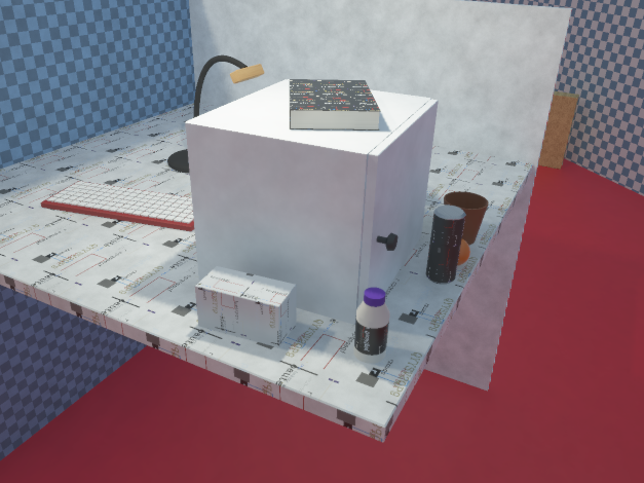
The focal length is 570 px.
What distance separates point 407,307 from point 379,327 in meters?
0.167

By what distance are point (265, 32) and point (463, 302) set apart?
1.073 metres

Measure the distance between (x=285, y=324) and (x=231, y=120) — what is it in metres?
0.324

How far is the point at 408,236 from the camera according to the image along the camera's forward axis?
3.457ft

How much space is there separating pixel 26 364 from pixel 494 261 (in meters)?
1.420

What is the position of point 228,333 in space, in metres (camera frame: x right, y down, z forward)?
(-0.143, 0.140, 0.869)

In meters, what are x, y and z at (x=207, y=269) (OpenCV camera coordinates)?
(-0.197, 0.049, 0.983)

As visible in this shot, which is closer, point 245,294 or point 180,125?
point 245,294

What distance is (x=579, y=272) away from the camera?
2679 millimetres

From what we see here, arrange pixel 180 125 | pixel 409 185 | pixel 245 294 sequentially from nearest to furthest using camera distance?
pixel 245 294 → pixel 409 185 → pixel 180 125

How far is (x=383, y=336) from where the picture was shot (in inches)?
31.66

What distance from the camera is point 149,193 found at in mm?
1285

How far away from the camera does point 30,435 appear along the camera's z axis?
1.727 metres

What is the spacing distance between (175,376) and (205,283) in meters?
1.241

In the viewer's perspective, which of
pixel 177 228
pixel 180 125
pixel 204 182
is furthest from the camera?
pixel 180 125

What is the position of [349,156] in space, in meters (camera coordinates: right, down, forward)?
(0.038, -0.116, 0.778)

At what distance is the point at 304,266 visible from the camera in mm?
892

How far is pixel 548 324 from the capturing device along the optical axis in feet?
7.589

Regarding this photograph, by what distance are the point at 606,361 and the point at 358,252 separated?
168.3cm

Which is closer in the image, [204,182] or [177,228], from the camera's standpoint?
[204,182]

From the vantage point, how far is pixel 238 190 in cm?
88.1

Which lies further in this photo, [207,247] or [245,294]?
[207,247]

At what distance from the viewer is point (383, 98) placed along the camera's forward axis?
1.035 m
